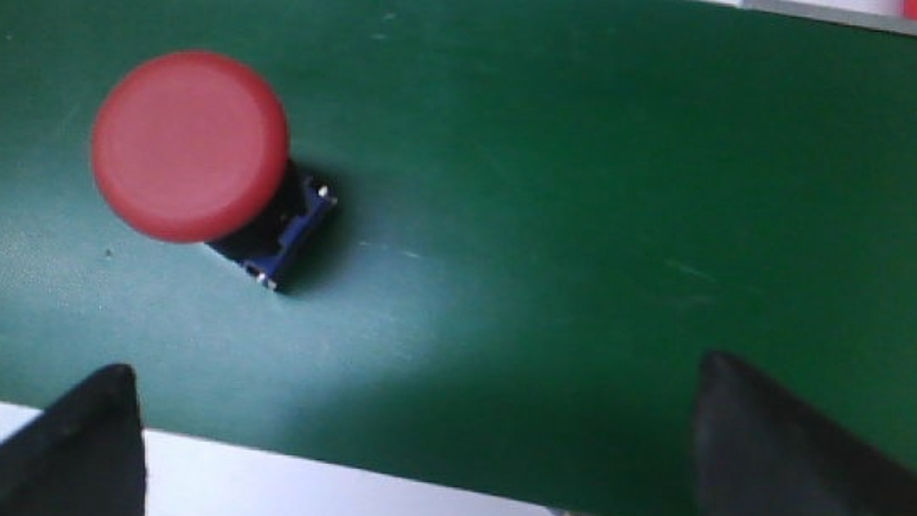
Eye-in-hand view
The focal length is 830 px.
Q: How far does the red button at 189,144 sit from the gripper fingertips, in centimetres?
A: 6.6
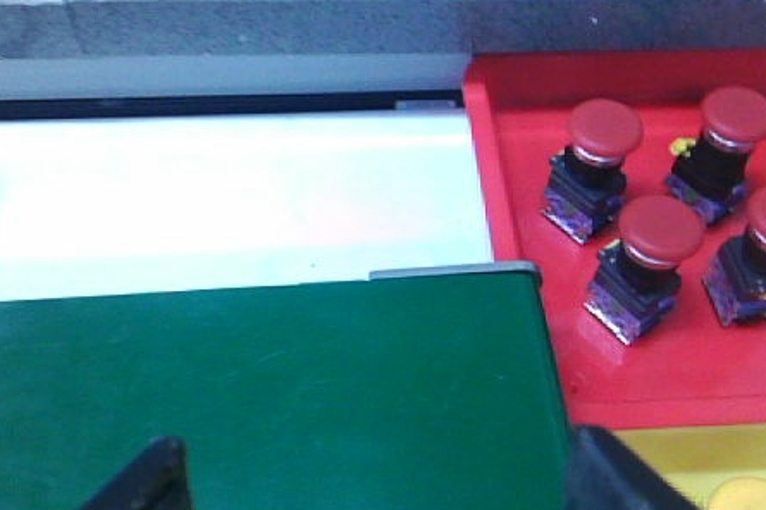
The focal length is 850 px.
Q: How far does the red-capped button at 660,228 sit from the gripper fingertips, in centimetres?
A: 30.4
